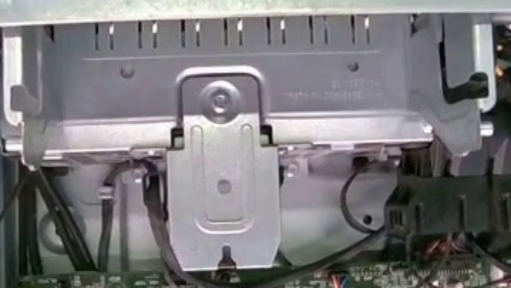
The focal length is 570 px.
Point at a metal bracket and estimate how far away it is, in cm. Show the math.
Location: (222, 173)
Edges: (220, 76), (225, 264)
Span in pixels = sqrt((225 - 220)^2 + (264 - 76)^2) = 188 px
Actual span: about 8.2 cm
Depth = focal length * actual span / span in pixels = 570 * 8.2 / 188 = 24.9 cm
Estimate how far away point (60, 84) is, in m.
0.246
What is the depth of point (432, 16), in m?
0.223
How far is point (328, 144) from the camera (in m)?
0.260
